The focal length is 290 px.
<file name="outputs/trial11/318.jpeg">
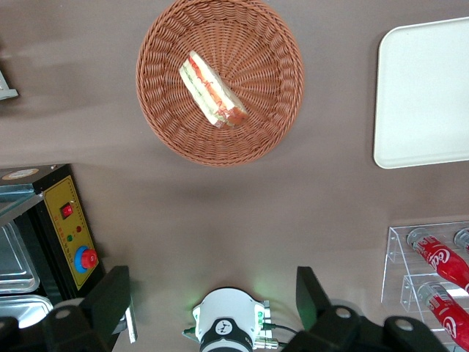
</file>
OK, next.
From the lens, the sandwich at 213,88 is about 454 millimeters away.
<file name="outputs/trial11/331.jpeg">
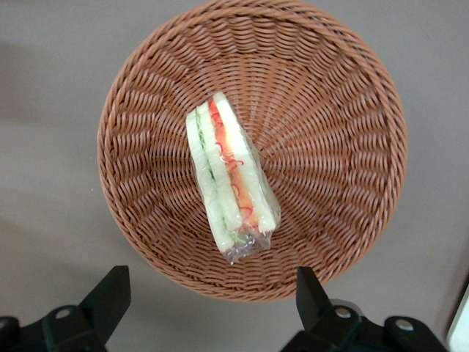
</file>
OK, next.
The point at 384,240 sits 340 millimeters from the camera.
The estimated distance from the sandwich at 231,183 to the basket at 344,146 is 148 millimeters.
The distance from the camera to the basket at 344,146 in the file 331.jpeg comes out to 302 millimeters.
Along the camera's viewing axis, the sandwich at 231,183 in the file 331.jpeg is 224 millimeters out.
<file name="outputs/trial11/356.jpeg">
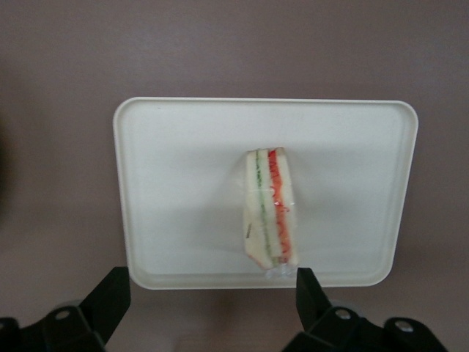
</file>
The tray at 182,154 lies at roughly 364 millimeters from the camera.
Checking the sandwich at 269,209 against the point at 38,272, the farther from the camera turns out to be the point at 38,272.
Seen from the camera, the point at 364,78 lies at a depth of 345 millimeters.
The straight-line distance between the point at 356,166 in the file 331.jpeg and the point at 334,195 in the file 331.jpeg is 39 millimeters.
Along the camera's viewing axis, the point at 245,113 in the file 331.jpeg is 295 millimeters out.
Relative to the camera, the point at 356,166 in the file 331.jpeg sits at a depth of 301 millimeters.
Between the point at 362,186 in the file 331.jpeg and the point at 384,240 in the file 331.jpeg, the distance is 91 millimeters.
